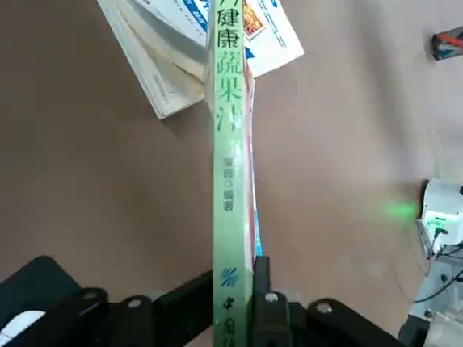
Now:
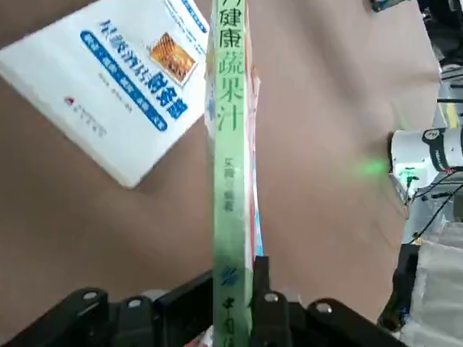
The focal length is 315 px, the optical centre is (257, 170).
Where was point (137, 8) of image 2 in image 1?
out of view
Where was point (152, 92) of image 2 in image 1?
hidden
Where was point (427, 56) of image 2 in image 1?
out of view
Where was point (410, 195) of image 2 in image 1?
[435, 250]
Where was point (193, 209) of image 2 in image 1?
hidden
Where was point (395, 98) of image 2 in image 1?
[438, 148]
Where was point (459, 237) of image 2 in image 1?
out of view
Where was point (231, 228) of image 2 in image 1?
moved
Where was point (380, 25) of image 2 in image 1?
[437, 74]
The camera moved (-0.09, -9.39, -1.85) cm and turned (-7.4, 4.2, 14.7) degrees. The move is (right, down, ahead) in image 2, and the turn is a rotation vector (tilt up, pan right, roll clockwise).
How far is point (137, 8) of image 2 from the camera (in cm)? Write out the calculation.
In image 1: out of view, so can't triangulate
Estimated depth ≈ 37.0 cm
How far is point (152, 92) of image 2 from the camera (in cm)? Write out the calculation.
In image 1: hidden, so can't triangulate
Estimated depth ≈ 37.5 cm
